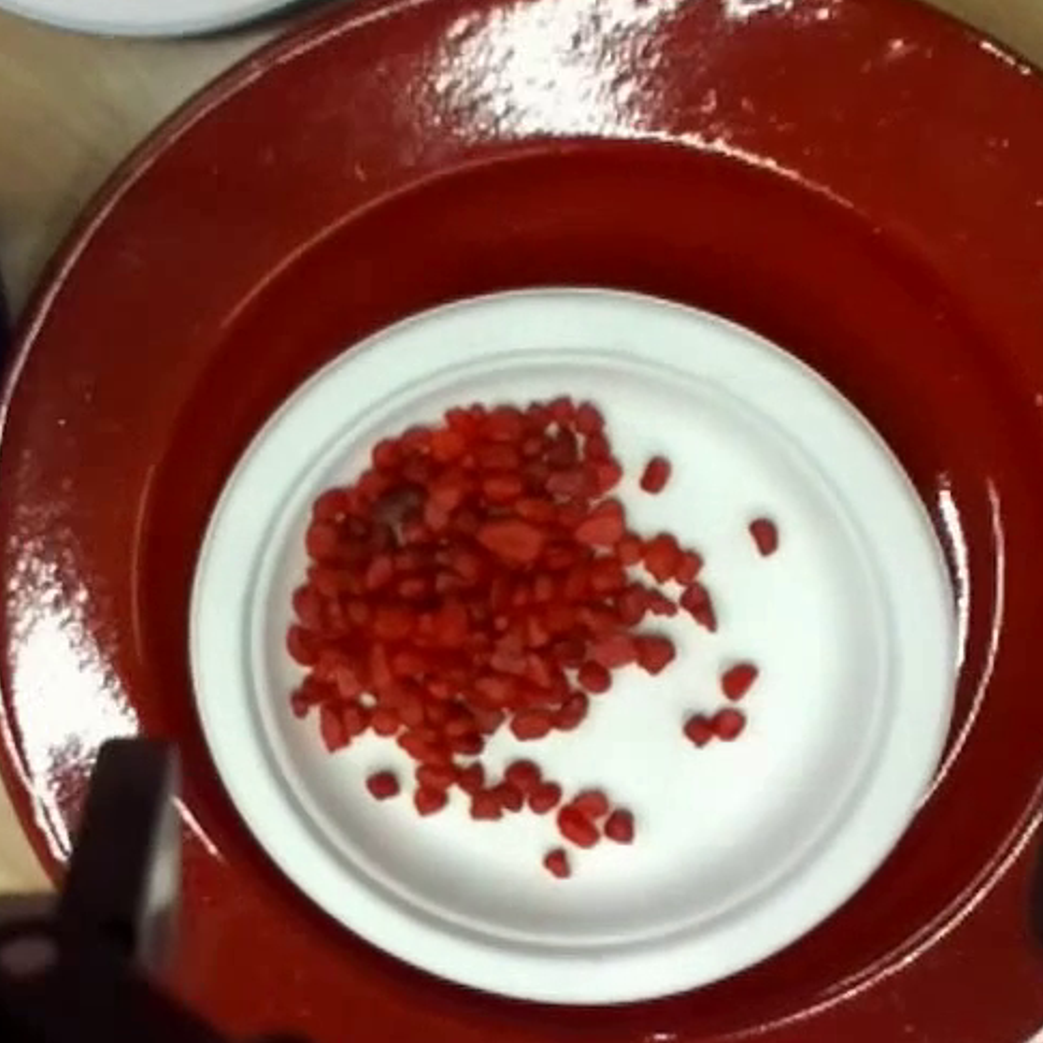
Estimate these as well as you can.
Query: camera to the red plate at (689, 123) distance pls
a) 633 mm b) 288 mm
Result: b) 288 mm
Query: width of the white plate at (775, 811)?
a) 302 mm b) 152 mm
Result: b) 152 mm
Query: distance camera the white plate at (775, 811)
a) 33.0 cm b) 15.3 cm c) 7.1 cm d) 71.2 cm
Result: a) 33.0 cm
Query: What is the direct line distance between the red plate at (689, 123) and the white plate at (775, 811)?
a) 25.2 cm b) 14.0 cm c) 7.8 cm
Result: b) 14.0 cm
